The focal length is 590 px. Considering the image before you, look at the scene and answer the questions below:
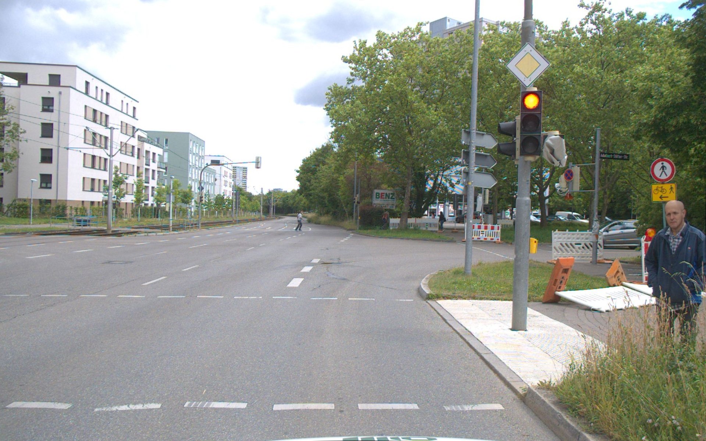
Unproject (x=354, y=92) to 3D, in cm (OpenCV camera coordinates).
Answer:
(-31, -882, 4413)

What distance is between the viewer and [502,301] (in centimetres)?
1078

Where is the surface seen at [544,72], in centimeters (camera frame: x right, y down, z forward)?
(243, -179, 776)

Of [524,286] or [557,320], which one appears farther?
[524,286]

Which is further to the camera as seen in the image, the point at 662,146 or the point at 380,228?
the point at 380,228

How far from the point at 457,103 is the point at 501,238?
426 inches

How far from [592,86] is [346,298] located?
26175mm

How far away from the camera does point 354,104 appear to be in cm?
4521

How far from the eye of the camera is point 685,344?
4.39 metres

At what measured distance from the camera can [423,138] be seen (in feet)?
138

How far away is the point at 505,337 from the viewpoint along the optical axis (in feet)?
24.4

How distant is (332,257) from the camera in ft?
68.0

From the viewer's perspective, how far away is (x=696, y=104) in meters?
16.7

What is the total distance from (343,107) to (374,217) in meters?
13.5

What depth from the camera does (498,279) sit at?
13.3m

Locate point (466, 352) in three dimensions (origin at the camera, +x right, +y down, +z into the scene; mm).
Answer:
(1215, 1472, 6732)

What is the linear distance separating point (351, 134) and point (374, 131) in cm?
211

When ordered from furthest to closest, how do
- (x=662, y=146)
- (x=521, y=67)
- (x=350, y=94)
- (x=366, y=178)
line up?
(x=366, y=178), (x=350, y=94), (x=662, y=146), (x=521, y=67)

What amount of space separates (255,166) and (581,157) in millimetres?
28119

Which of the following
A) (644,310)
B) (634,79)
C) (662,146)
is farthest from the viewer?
(634,79)

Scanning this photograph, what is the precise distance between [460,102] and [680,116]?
26.8 m

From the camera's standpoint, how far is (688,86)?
16.0 meters
